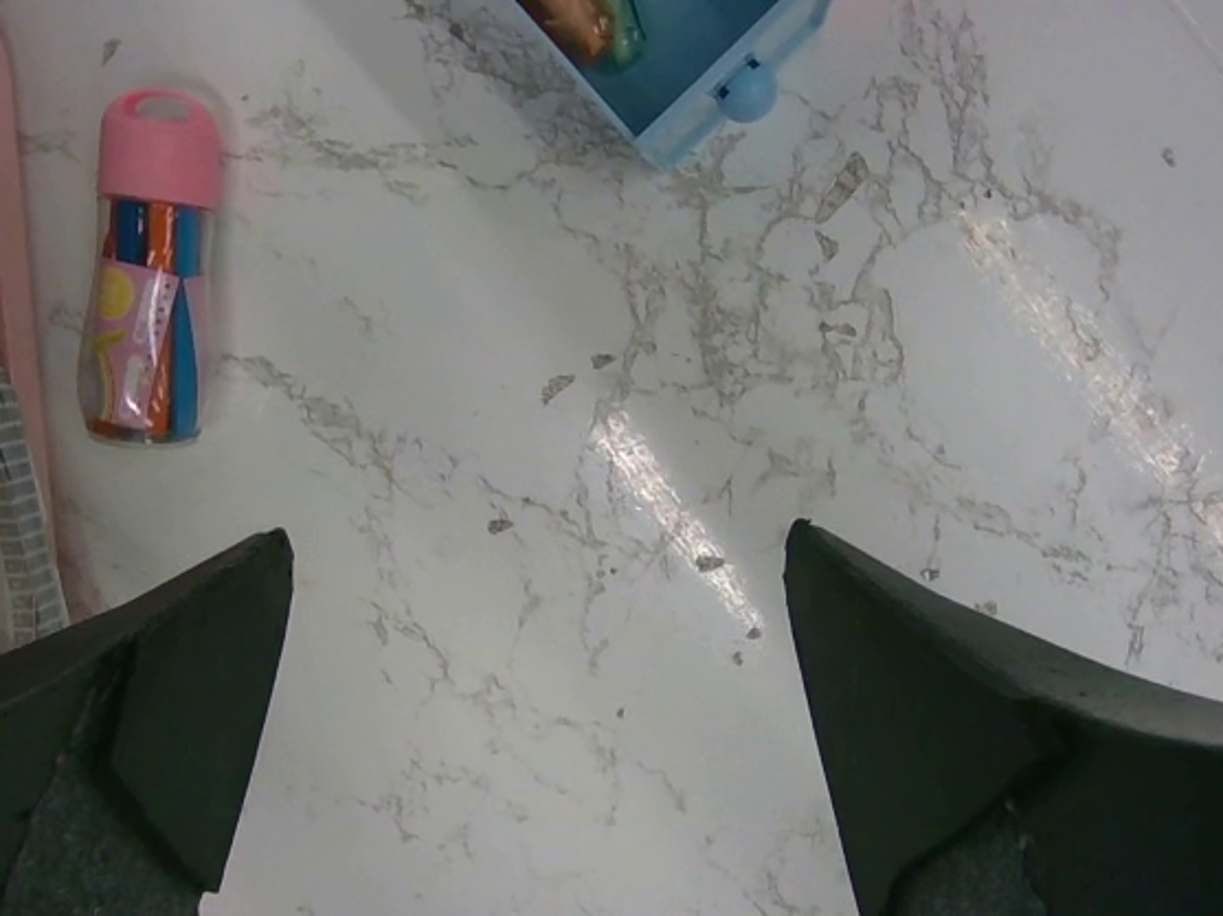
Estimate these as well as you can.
The pink-capped tube length?
=> 13.3 centimeters
